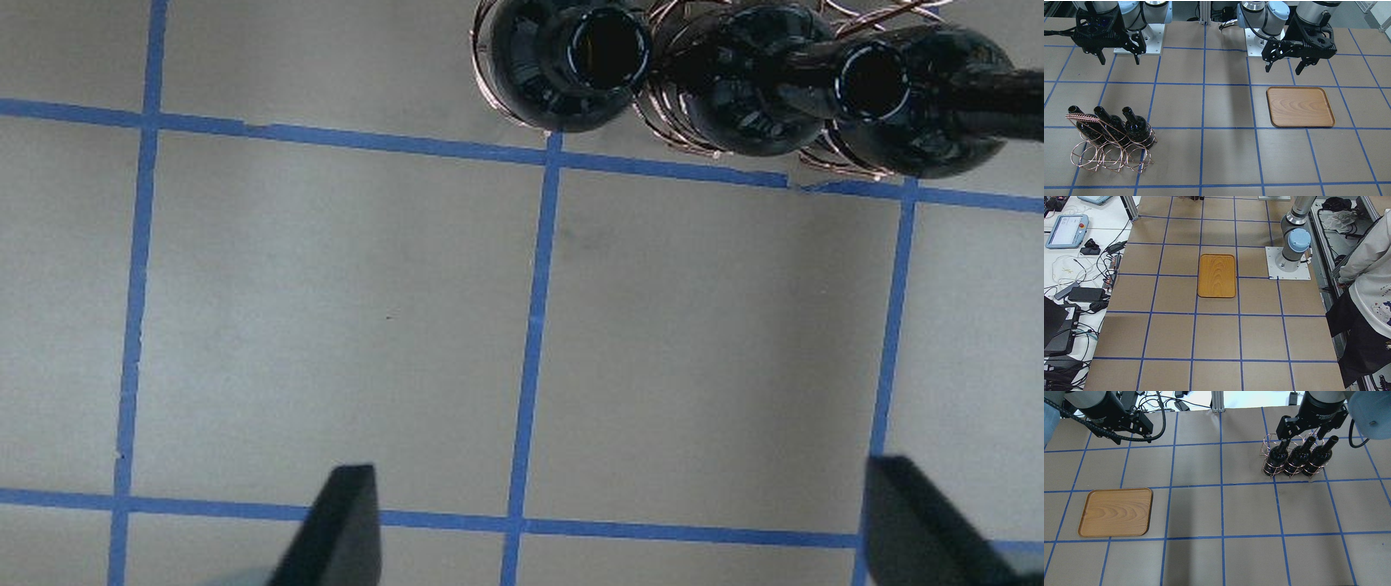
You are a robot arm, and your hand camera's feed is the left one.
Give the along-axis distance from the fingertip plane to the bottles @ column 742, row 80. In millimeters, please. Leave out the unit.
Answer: 185
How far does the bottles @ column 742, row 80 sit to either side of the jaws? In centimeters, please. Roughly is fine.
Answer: 7 right
